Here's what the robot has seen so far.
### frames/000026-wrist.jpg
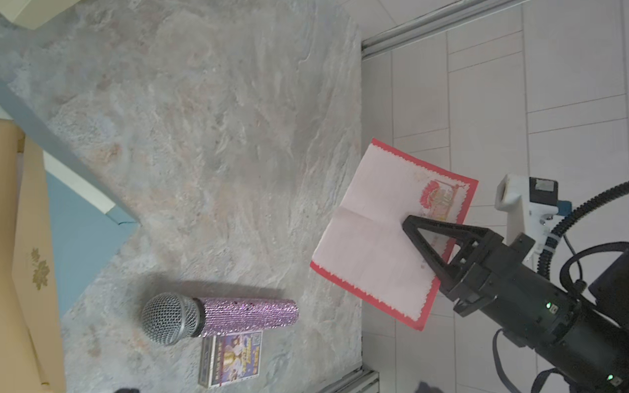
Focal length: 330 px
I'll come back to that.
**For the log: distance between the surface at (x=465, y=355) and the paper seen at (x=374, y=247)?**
Looks like 44.1cm.

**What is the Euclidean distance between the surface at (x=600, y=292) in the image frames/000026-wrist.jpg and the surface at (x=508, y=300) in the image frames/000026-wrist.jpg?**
My estimate is 6.9cm.

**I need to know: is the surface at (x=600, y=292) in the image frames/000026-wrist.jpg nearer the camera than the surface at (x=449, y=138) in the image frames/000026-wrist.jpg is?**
yes

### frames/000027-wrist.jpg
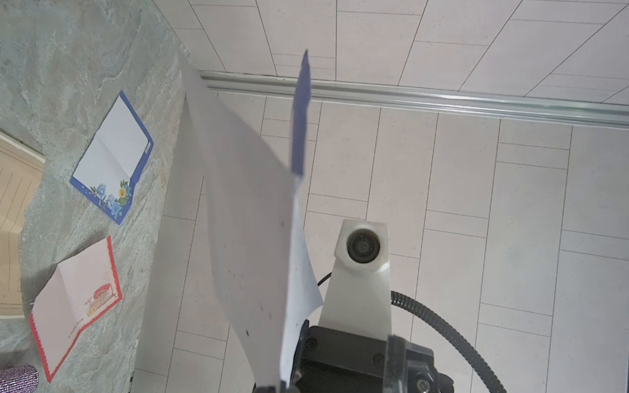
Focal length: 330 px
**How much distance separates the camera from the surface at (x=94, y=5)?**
Roughly 43.0cm.

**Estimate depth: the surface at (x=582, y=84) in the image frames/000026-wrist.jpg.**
Close to 61.7cm.

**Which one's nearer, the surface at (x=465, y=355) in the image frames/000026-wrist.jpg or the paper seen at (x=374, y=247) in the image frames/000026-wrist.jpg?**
The paper seen at (x=374, y=247) in the image frames/000026-wrist.jpg is closer.

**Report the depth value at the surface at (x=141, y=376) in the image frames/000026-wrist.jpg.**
It's 32.1cm away.

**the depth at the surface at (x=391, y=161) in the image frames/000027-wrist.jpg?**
I'd say 71.9cm.

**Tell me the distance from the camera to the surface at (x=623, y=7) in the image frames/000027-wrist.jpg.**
It's 47.6cm away.

